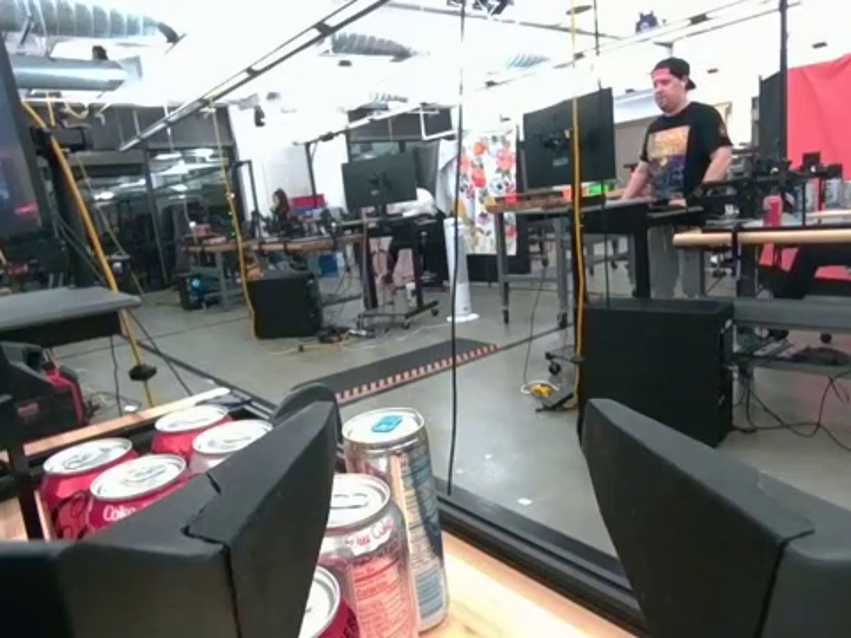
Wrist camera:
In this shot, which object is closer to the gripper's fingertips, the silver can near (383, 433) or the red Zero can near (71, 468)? silver can
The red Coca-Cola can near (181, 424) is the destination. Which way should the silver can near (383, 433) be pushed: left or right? left
